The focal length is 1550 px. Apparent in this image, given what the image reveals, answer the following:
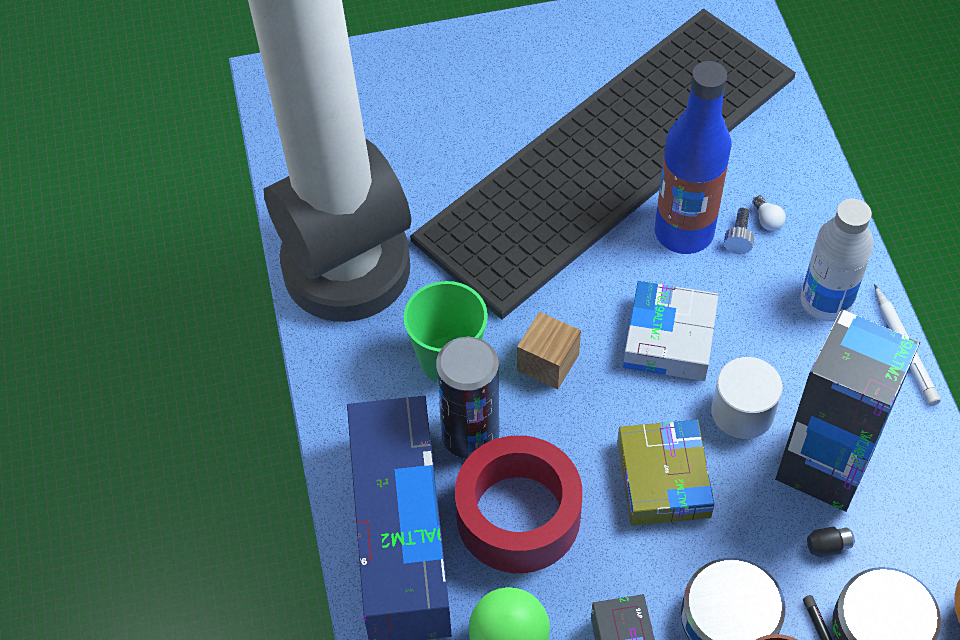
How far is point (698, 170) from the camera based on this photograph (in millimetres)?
1422

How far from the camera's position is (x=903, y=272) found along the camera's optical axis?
8.058 feet

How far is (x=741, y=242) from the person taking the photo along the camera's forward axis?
1516 mm

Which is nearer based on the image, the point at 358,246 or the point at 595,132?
the point at 358,246

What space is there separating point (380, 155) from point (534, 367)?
24.1 centimetres

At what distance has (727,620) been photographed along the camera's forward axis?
129.2 cm

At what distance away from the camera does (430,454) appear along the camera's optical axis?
1344 millimetres

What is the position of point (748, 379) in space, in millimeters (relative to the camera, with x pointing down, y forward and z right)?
(53, 1397, 241)

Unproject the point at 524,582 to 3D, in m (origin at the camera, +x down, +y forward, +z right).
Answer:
(0.228, 1.350, 0.039)

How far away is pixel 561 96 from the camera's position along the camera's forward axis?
5.398 ft

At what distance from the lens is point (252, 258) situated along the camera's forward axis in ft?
8.169

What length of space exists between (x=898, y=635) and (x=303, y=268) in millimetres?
618

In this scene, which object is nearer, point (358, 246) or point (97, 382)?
point (358, 246)

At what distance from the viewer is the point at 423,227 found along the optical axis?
5.049ft

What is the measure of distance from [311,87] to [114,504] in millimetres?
1163

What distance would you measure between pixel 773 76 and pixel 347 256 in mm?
516

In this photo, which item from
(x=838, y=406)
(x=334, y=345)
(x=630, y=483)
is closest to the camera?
(x=838, y=406)
